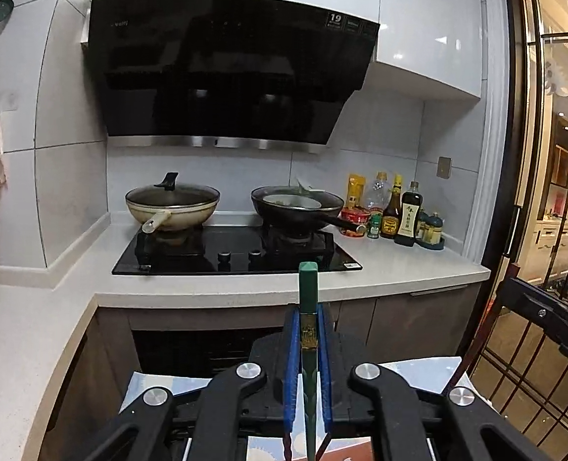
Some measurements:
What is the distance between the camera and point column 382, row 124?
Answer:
Looks like 132.0 cm.
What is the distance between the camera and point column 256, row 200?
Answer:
Looks like 99.3 cm.
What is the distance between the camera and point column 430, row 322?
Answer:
Looks like 97.5 cm.
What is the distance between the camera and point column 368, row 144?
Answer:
Looks like 133.2 cm.
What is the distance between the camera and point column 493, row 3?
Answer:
Looks like 75.2 cm.
